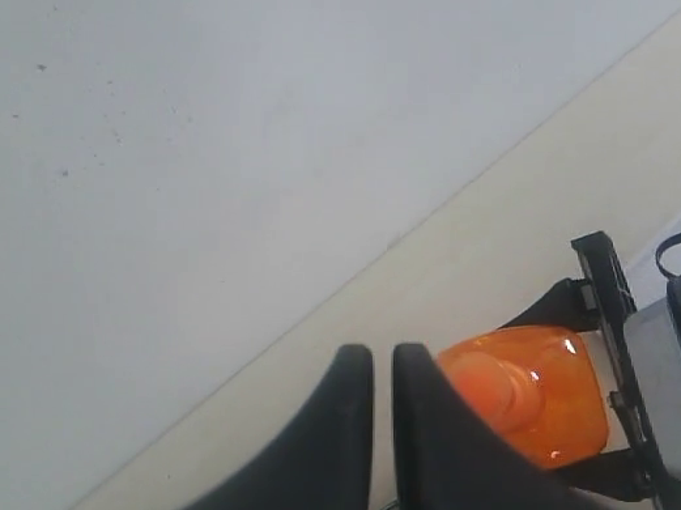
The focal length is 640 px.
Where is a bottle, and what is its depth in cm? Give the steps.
Position in the image: (544, 391)
Edges: (503, 328), (549, 467)
Size in pixels = √((549 - 503)² + (467 - 328)²) = 146 px
Physical size ≈ 7.6 cm
Distance = focal length · physical size / size in pixels = 640 · 7.6 / 146 = 33.3 cm
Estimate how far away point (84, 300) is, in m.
0.48
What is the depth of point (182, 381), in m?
0.59
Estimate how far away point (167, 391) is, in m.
0.59
